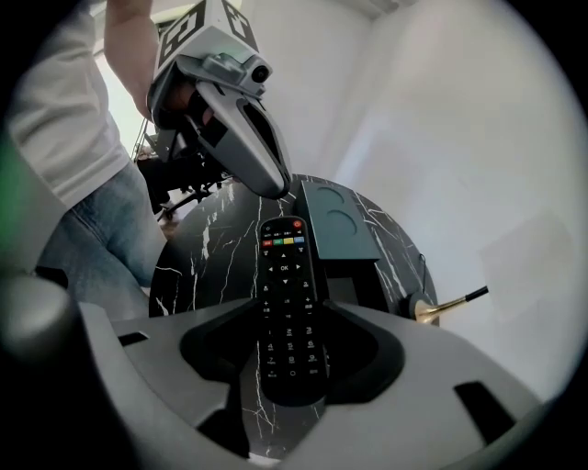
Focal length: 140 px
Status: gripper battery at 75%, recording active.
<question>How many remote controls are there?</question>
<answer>Just one</answer>
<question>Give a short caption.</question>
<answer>A gripper holds a black remote control over a round, dark marble-patterned table.</answer>
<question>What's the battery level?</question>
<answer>The gripper battery is at 75%.</answer>
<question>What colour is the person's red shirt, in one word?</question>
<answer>White</answer>
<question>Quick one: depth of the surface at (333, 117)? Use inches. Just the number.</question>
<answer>42.7</answer>
